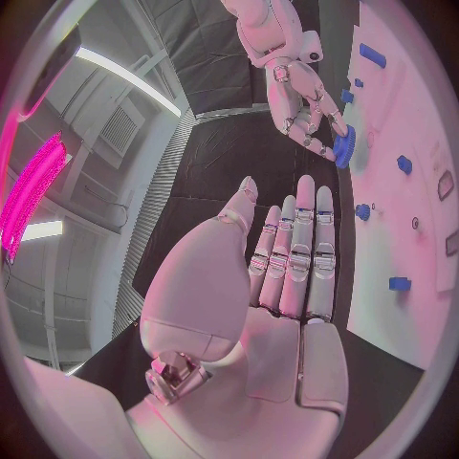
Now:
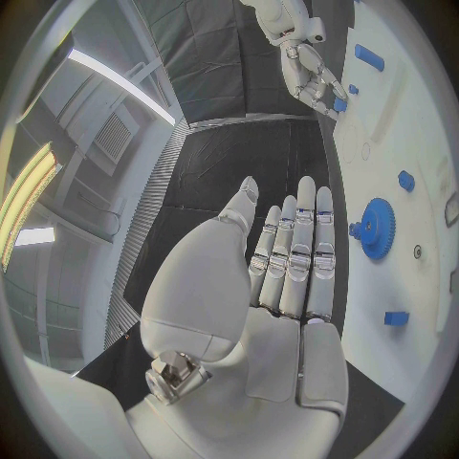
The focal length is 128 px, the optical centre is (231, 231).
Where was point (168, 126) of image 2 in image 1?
[174, 118]
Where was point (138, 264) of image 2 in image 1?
[146, 254]
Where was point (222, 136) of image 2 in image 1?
[229, 126]
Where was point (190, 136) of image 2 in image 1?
[197, 127]
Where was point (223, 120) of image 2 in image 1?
[229, 110]
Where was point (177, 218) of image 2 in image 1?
[185, 208]
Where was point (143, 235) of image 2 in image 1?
[151, 226]
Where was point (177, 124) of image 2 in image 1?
[183, 116]
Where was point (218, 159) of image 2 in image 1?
[225, 149]
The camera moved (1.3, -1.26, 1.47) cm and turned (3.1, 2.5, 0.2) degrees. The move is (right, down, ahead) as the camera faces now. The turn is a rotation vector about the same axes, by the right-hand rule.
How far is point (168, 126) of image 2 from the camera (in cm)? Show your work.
Match in image 1: (174, 118)
Lens distortion: too large to triangulate
Depth ≈ 153.3 cm
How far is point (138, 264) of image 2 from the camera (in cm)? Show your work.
Match in image 1: (146, 254)
Lens distortion: too large to triangulate
Depth ≈ 90.8 cm
